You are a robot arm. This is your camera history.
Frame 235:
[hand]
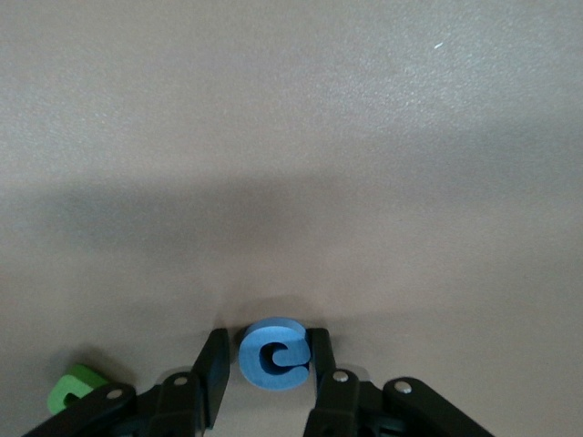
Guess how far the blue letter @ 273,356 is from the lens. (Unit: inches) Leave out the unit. 5.8
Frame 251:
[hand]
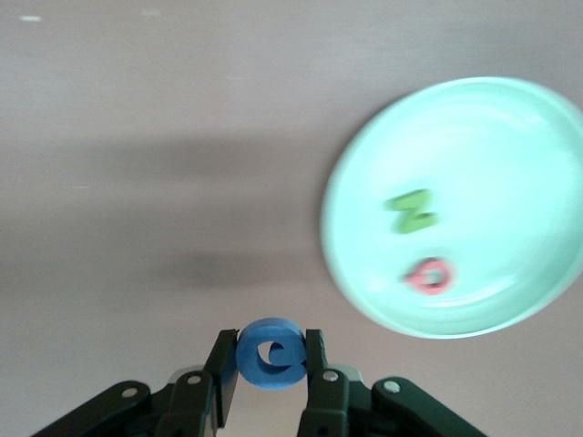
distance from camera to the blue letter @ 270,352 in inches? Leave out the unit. 5.8
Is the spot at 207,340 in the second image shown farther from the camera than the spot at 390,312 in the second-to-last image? Yes
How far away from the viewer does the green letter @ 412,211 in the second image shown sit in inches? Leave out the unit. 10.7
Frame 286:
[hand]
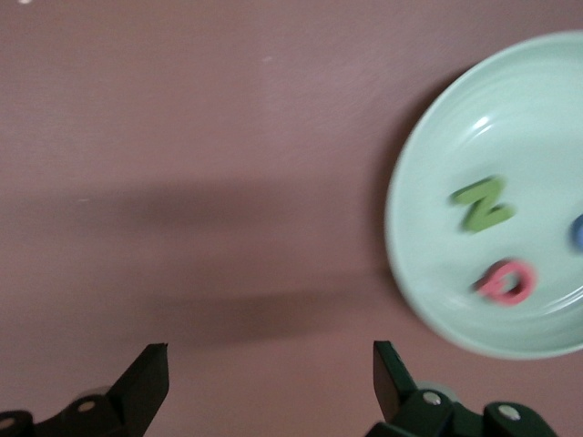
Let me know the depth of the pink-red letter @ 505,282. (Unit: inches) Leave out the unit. 9.6
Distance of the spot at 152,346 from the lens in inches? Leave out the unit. 5.5
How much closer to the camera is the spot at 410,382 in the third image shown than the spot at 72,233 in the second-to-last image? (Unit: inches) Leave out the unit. 6.7
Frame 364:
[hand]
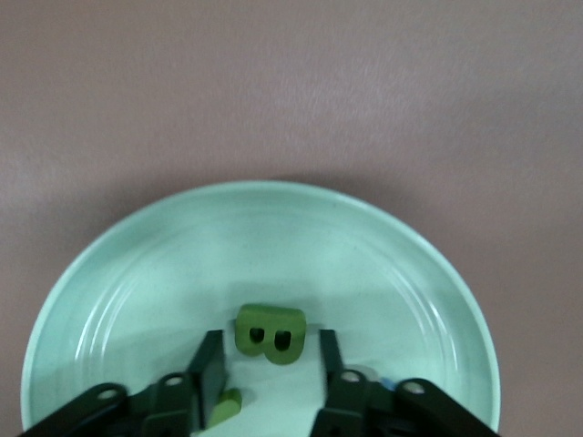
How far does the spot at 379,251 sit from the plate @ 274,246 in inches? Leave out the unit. 1.8
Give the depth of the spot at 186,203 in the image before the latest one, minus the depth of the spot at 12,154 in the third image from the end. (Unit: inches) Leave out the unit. -1.4
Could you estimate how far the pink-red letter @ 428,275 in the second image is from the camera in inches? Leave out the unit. 11.3
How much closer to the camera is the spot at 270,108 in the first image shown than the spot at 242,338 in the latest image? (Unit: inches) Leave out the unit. 0.8
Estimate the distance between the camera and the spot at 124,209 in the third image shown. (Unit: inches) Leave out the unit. 9.0
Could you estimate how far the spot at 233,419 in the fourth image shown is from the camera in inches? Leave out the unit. 6.8
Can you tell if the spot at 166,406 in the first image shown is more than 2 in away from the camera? Yes
